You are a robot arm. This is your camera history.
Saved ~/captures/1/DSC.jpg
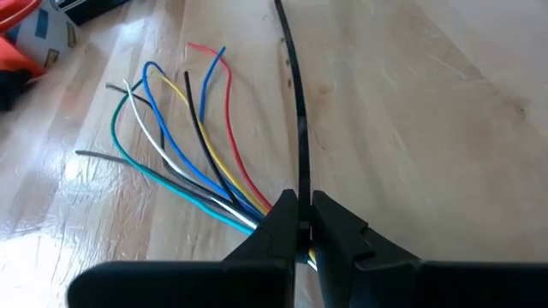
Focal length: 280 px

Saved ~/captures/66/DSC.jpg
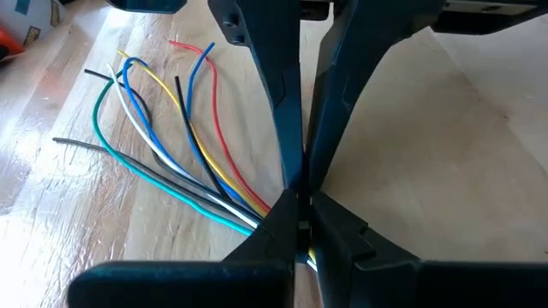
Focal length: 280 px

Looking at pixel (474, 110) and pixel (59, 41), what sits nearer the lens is pixel (474, 110).
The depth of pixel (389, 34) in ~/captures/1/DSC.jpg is 166 mm.
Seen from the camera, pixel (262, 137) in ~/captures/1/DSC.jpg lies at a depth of 155 mm.
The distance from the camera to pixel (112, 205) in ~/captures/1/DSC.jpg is 165 mm.
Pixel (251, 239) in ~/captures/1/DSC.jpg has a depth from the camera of 66 mm.
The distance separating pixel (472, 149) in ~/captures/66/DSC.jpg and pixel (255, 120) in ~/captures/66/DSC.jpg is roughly 103 mm.
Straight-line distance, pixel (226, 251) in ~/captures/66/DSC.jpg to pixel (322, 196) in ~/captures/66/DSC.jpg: 49 mm.
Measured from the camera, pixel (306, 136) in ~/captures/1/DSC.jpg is 141 mm away.
